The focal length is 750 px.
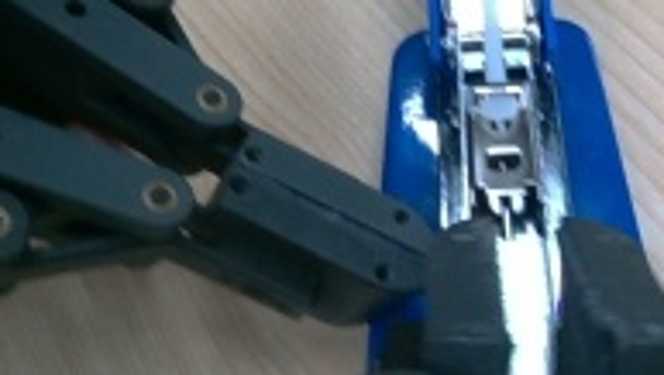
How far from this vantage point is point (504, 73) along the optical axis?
0.461ft

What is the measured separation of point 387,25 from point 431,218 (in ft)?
0.227

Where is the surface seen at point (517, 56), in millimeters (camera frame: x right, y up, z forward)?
(36, 25, 142)

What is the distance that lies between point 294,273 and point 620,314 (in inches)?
2.59

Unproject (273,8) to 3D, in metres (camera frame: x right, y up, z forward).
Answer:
(-0.015, 0.048, 0.213)

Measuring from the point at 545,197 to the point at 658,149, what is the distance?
61 mm

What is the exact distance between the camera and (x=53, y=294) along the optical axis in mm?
178

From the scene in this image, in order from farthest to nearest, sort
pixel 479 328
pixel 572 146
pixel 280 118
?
1. pixel 280 118
2. pixel 572 146
3. pixel 479 328

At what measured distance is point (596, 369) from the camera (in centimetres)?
7.1

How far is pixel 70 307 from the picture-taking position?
175 mm

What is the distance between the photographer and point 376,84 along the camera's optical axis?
0.191m

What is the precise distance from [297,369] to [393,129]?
5.7cm

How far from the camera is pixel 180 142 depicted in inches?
5.23

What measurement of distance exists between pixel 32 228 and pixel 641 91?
133 mm

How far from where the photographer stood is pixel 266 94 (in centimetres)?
19.6

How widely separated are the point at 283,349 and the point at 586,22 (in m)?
0.111

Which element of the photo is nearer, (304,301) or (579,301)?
(579,301)

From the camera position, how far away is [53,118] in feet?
0.458

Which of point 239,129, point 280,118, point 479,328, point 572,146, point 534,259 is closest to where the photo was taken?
point 479,328

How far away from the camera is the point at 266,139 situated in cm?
12.6

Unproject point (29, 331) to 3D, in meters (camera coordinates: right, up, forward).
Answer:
(-0.064, -0.032, 0.174)

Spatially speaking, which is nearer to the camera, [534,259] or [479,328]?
[479,328]

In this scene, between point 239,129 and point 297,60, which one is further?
point 297,60
